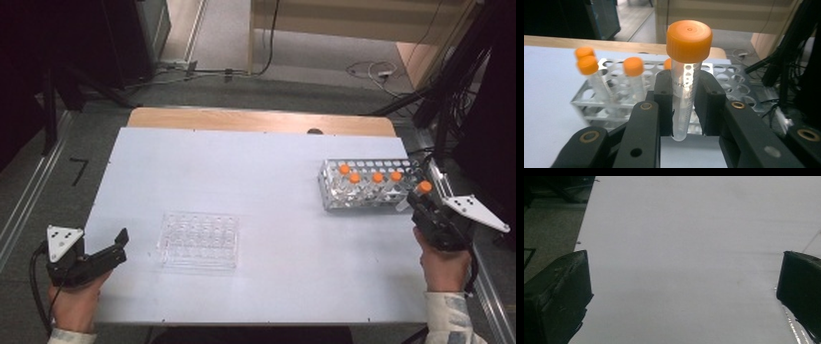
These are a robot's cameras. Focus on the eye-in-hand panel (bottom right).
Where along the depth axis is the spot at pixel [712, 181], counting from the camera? That's 32.5 cm.
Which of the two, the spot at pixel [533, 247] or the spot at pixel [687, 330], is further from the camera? The farther one is the spot at pixel [533, 247].
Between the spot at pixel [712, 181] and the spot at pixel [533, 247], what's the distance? approx 107.2 cm
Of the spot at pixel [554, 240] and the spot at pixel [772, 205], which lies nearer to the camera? Closer: the spot at pixel [772, 205]
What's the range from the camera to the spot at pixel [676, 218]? The camera is 25.6 cm from the spot at pixel [676, 218].
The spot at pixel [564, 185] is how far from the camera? The depth is 128.6 cm.
